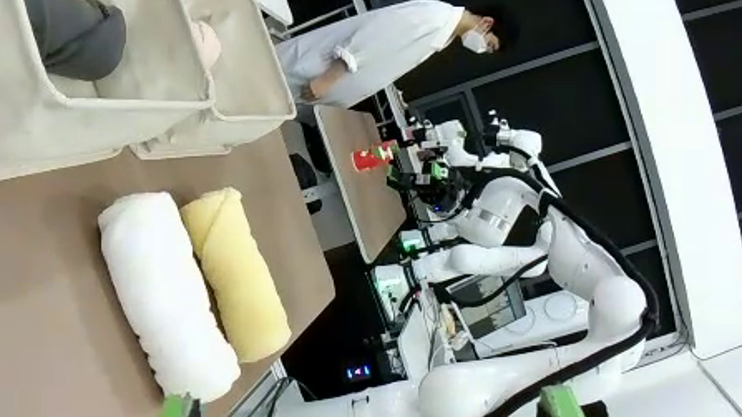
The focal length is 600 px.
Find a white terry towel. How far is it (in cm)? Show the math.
Position in the image: (148, 250)
Opposite edges: (125, 196), (206, 400)
Apparent size = √((206 - 125)² + (400 - 196)²) = 219 px
Physical size ≈ 20.8 cm
Depth = focal length · physical size / apparent size = 600 · 20.8 / 219 = 57.0 cm
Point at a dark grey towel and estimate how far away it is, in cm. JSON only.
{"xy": [82, 34], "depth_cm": 49.2}
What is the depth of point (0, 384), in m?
0.38
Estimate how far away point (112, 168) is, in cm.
60.8
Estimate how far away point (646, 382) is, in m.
4.06
